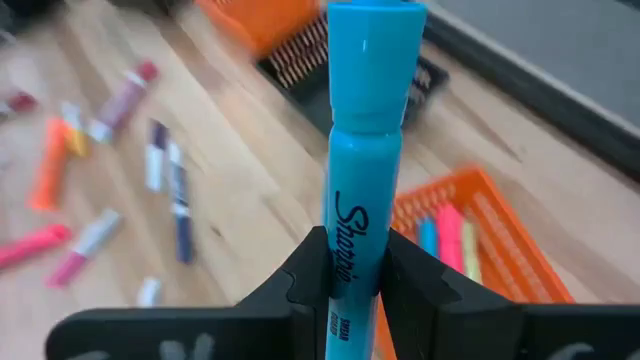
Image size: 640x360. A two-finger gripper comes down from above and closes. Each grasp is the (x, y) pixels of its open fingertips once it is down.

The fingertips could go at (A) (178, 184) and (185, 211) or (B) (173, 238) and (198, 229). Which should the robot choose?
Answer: B

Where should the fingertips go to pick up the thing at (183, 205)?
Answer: [[168, 209], [197, 199]]

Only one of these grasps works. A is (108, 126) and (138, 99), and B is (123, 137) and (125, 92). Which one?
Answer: B

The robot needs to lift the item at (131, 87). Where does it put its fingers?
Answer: [[94, 123], [133, 129]]

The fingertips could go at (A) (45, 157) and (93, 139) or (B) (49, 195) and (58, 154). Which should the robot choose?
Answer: A

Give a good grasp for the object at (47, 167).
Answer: [[34, 178], [74, 170]]

